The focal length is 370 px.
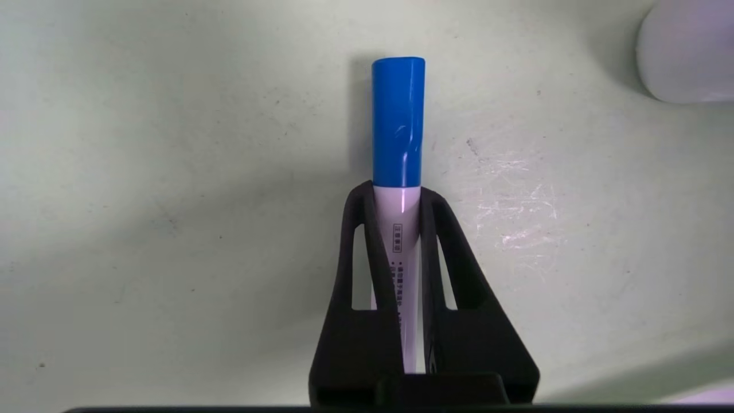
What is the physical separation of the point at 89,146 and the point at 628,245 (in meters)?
0.201

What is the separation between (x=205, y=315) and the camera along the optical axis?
0.140m

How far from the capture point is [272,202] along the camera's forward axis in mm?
134

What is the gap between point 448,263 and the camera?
4.87 inches

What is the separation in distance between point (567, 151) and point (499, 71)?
0.125 ft

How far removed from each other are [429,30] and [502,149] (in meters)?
0.049

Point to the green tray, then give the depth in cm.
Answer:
[699,376], 14.7 cm

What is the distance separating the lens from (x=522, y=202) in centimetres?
13.6

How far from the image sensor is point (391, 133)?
5.39 inches

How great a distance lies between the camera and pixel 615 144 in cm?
13.3

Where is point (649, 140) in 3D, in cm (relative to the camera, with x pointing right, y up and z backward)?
(10.3, 2.5, -13.3)

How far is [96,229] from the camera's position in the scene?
0.439 feet

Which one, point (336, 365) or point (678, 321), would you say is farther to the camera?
point (678, 321)

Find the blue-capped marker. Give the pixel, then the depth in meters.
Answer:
[397,114], 0.134 meters

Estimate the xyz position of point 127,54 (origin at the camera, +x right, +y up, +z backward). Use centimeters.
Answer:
(-8.1, 5.2, -12.4)

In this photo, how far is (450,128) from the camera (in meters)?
0.131

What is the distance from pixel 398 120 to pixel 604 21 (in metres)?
0.078

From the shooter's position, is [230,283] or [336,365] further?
[230,283]

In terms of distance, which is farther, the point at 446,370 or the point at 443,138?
the point at 443,138
